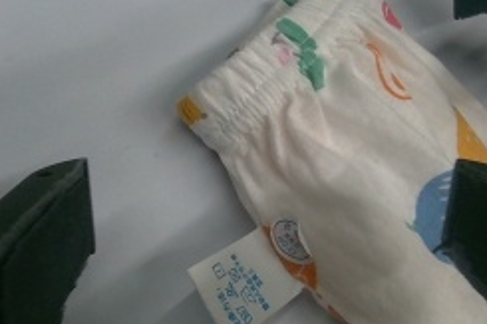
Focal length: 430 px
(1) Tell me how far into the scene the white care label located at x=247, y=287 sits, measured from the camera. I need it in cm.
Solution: 11.5 cm
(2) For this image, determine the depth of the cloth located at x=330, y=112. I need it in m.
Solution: 0.131 m
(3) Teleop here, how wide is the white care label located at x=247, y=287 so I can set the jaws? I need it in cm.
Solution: 2.3 cm
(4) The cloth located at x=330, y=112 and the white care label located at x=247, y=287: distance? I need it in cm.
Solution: 5.7 cm
